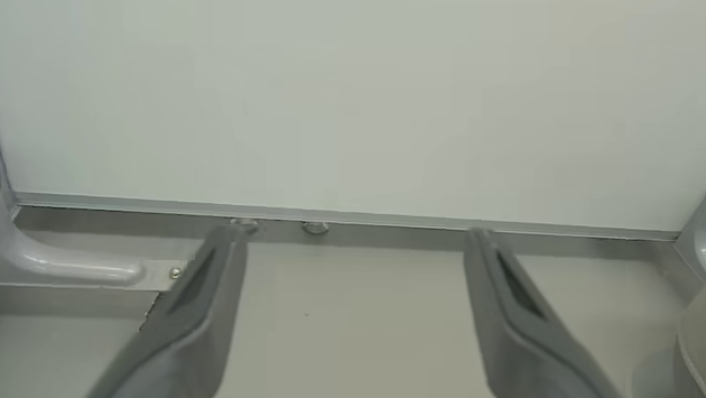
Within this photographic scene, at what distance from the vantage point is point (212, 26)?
1.816ft

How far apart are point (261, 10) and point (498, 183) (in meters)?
0.38

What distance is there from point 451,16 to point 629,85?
0.25 meters

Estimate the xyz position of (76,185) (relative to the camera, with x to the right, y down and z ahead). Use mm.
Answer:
(-334, -17, 647)

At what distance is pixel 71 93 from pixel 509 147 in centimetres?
51.7

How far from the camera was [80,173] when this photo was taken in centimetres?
63.8

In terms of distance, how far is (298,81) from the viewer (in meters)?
0.60

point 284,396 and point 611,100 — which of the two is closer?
point 284,396

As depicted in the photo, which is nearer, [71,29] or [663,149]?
[71,29]

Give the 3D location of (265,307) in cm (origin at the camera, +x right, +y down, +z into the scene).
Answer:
(-10.9, 13.6, 67.7)

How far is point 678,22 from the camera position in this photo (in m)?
0.62

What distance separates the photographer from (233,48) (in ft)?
1.87

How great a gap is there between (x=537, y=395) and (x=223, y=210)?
653 mm

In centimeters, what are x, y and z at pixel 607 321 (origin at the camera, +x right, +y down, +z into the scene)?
(35.6, 17.0, 75.7)

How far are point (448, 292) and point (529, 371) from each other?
0.69 meters

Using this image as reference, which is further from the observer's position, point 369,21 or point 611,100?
point 611,100

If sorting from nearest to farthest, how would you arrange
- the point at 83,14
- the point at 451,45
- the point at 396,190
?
the point at 83,14
the point at 451,45
the point at 396,190

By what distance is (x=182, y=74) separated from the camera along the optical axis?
58.1 cm

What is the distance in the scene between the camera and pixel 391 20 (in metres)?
0.57

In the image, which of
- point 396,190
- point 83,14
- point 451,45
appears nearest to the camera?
point 83,14

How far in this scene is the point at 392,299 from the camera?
0.72 m

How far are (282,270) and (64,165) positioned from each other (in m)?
0.30

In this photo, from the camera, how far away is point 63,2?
52.0 centimetres
